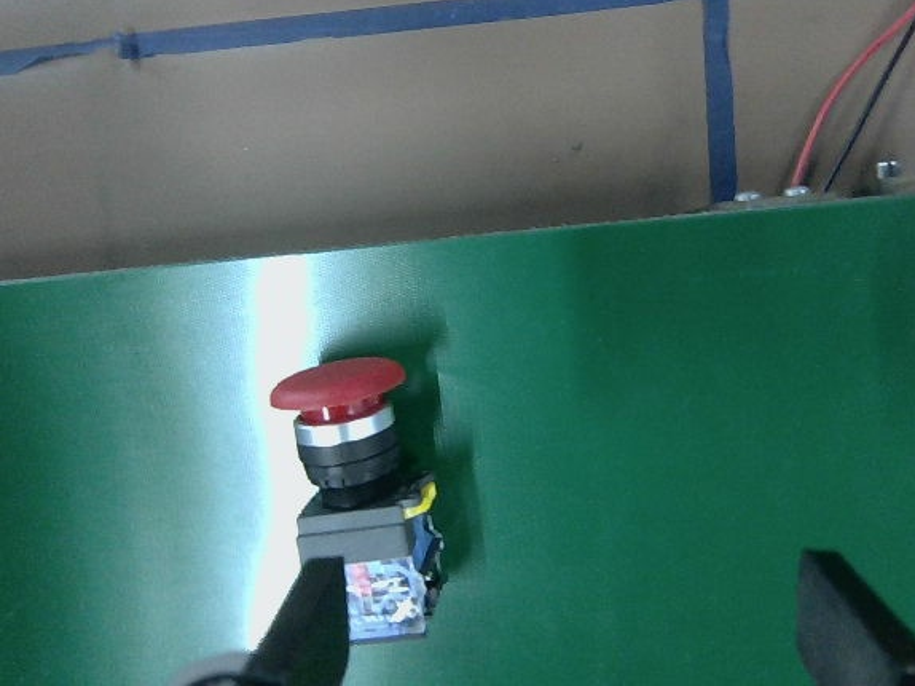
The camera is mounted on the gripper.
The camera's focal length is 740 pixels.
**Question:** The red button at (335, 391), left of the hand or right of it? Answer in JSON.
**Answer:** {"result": "left"}

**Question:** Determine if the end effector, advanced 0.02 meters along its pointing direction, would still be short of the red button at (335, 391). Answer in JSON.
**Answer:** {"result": true}

